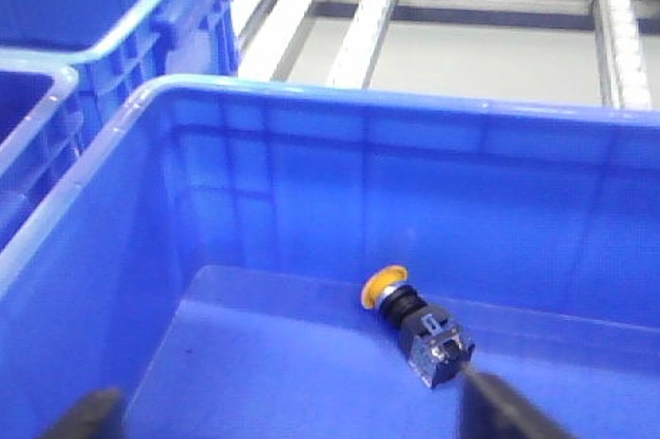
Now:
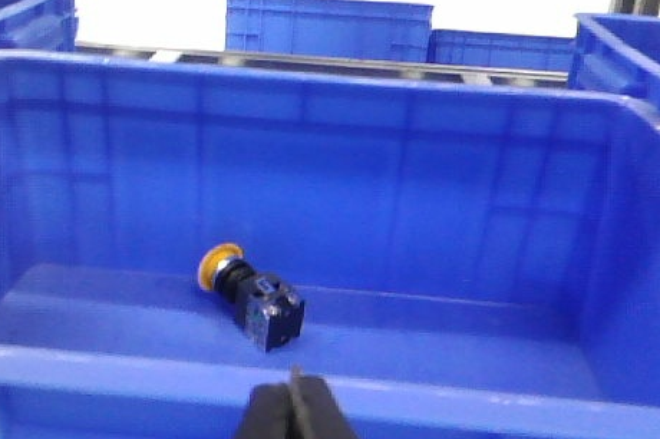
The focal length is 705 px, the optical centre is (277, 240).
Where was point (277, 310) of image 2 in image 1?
[445, 355]
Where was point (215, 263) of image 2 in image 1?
[381, 288]
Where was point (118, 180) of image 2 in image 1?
[281, 198]
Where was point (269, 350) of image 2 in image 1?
[434, 387]
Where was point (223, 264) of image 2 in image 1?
[388, 291]
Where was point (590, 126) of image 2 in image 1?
out of view
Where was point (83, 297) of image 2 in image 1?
[250, 308]
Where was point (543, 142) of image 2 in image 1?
out of view
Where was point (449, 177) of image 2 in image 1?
[653, 212]
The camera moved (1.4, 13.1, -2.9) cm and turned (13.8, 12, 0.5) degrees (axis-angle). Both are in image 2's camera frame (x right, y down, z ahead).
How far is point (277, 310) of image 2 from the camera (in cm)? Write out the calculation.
In image 1: (445, 355)
Lens distortion: small
With the camera's turn undone = (445, 355) rotated by (-13.8, -12, -0.5) degrees = (302, 534)
Shift in y = 534 - 310 = 224 px
Pixels from centre = 534 - 240 = 294 px
Depth = (focal length * move down - pixels from centre * move ahead) / shift = (705 * 13.1 - 294 * (-2.9)) / 224 = (9235.5 - (-852.6)) / 224 = 10088.1 / 224 = 45.0 cm
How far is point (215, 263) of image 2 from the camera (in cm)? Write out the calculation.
In image 1: (381, 288)
Lens distortion: small
With the camera's turn undone = (381, 288) rotated by (-13.8, -12, -0.5) degrees = (234, 464)
Shift in y = 464 - 263 = 201 px
Pixels from centre = 464 - 240 = 224 px
Depth = (focal length * move down - pixels from centre * move ahead) / shift = (705 * 13.1 - 224 * (-2.9)) / 201 = (9235.5 - (-649.6)) / 201 = 9885.1 / 201 = 49.2 cm
